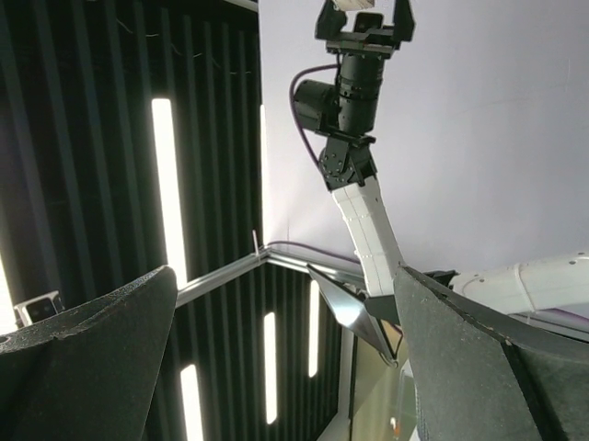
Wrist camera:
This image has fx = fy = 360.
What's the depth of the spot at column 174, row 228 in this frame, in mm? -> About 2141 mm.
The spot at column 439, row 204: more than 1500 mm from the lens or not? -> No
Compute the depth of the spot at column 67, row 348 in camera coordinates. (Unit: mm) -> 75 mm, roughly.
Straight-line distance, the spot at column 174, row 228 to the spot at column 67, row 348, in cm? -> Looks like 217.1 cm.
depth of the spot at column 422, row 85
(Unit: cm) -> Approximately 74.9 cm.
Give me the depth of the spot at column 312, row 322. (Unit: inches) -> I'd say 136.1 in.
